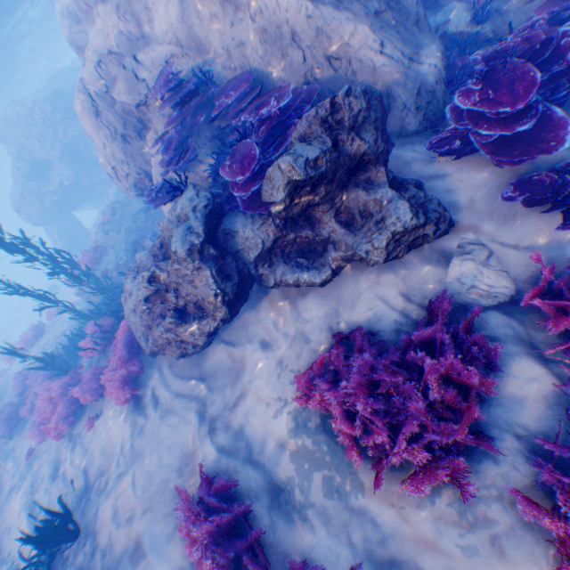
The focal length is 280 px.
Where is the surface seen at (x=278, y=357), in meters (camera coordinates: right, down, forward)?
(-0.12, 1.32, 5.18)

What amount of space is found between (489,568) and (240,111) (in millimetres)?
7505

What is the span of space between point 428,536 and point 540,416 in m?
1.81

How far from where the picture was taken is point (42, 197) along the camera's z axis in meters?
21.7

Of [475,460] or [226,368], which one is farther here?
[226,368]

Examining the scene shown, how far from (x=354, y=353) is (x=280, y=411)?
1592mm

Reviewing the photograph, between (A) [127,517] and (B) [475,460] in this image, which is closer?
(B) [475,460]

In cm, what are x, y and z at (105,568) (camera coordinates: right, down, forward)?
(-285, 450, 452)

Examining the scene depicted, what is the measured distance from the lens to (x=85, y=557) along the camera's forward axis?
491 centimetres

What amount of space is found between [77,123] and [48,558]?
992 inches

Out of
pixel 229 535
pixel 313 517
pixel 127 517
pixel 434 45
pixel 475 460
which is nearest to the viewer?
pixel 475 460

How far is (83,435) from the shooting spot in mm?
7707

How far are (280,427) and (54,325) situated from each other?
51.7 ft

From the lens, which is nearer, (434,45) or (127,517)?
(127,517)

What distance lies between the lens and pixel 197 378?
5.99 meters

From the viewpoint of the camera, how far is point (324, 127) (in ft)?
12.6

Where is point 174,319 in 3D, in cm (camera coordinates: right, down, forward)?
(-219, 68, 562)

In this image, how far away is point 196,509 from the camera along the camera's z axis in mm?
3990

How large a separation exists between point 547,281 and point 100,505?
329 inches

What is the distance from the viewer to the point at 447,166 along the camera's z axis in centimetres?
457

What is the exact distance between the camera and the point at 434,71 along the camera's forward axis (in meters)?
4.95

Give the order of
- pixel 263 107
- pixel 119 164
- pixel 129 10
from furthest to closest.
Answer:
pixel 119 164 → pixel 129 10 → pixel 263 107

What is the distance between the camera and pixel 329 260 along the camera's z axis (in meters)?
4.68
